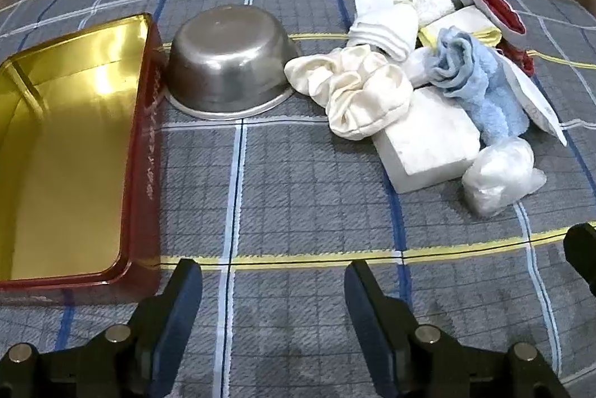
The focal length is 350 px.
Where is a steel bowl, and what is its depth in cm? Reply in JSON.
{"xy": [227, 72], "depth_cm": 24.8}
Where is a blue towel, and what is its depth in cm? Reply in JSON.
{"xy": [475, 72], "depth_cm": 20.4}
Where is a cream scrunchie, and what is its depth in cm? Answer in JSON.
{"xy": [357, 92], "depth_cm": 22.1}
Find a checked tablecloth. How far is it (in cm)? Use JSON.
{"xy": [278, 213], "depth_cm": 21.6}
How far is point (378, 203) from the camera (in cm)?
21.5
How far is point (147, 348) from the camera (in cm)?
7.1
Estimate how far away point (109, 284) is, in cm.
15.5
